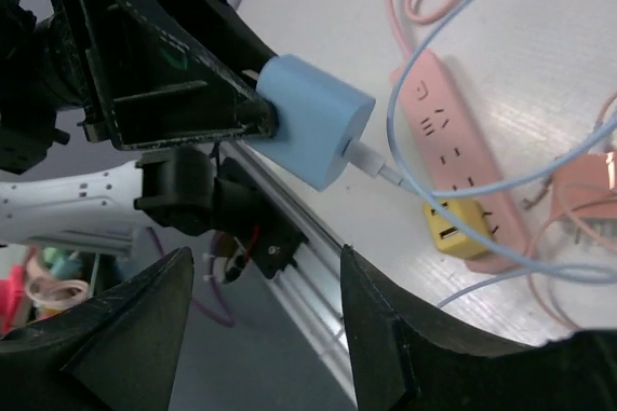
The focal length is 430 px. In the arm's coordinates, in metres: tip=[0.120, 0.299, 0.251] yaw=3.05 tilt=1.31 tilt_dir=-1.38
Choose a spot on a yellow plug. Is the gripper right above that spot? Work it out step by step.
Yellow plug: at (450, 241)
Where the gripper would land: (520, 303)
Error right in the image ≈ -0.012 m
Error up in the image ≈ 0.037 m
Image right, in the arm's axes = (cos(yaw), sin(yaw)) = (cos(3.05), sin(3.05)) = (-0.996, 0.091)
Image up, in the arm's axes = (-sin(yaw), cos(yaw)) = (-0.091, -0.996)
Move = error right × image right + error up × image up = -0.012 × (-0.996, 0.091) + 0.037 × (-0.091, -0.996) = (0.009, -0.038) m
New position = tip + move = (0.120, 0.299) + (0.009, -0.038) = (0.129, 0.261) m
Distance to move = √(0.009² + (-0.038)²) = 0.039 m
Lined up (within 0.02 m)? 0.039 ≥ 0.02, so no
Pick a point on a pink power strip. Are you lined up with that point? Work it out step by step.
Pink power strip: at (457, 155)
Where the gripper would land: (520, 303)
Error right in the image ≈ -0.020 m
Error up in the image ≈ 0.115 m
Image right, in the arm's axes = (cos(yaw), sin(yaw)) = (cos(3.05), sin(3.05)) = (-0.996, 0.091)
Image up, in the arm's axes = (-sin(yaw), cos(yaw)) = (-0.091, -0.996)
Move = error right × image right + error up × image up = -0.020 × (-0.996, 0.091) + 0.115 × (-0.091, -0.996) = (0.009, -0.116) m
New position = tip + move = (0.120, 0.299) + (0.009, -0.116) = (0.129, 0.183) m
Distance to move = √(0.009² + (-0.116)²) = 0.116 m
Lined up (within 0.02 m)? 0.116 ≥ 0.02, so no
